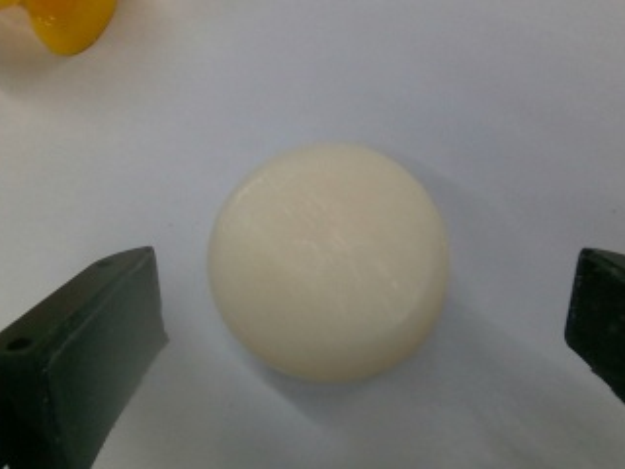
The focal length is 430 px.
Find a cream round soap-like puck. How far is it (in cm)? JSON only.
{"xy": [329, 260], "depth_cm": 10.8}
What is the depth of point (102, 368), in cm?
7.1
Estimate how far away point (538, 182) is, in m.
0.148
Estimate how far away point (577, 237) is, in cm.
14.0
